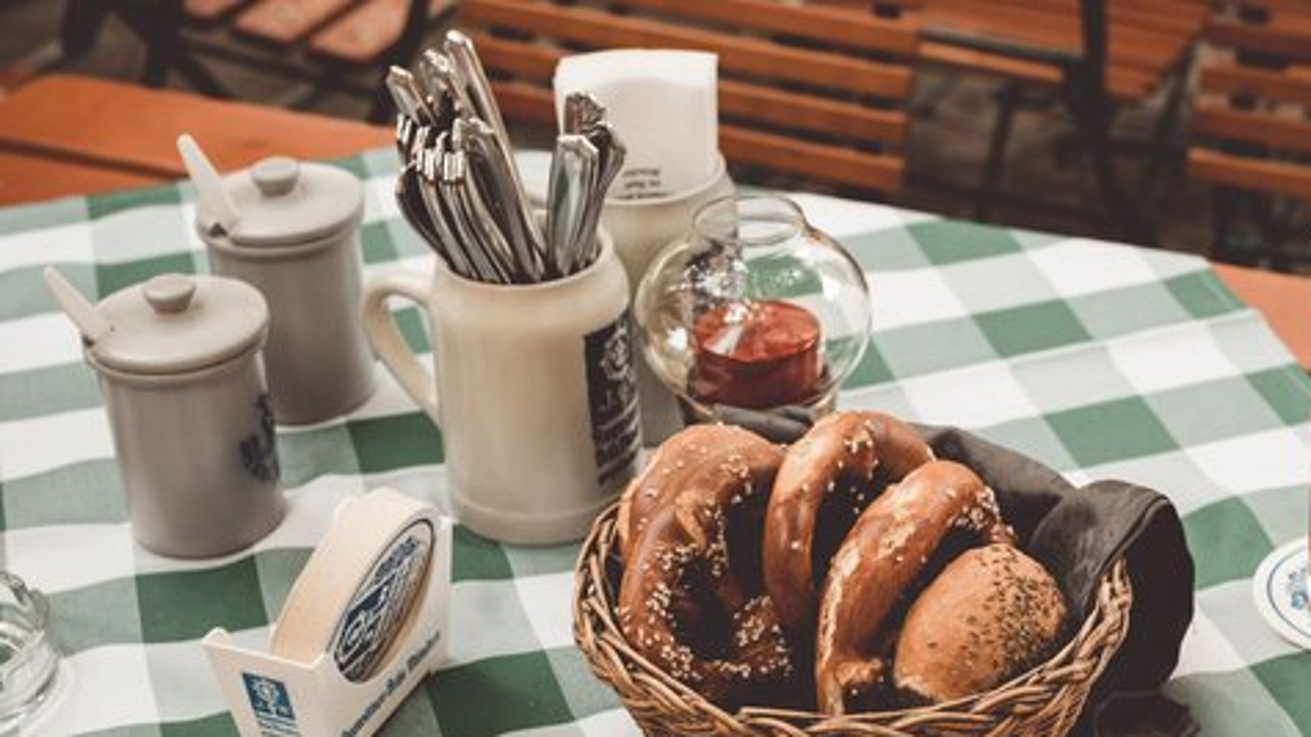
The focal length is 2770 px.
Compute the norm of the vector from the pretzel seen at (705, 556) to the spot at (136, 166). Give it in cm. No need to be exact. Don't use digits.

seventy-three centimetres

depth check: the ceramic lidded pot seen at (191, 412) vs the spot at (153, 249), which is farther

the spot at (153, 249)

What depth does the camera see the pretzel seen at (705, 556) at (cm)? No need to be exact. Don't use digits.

one hundred eighteen centimetres

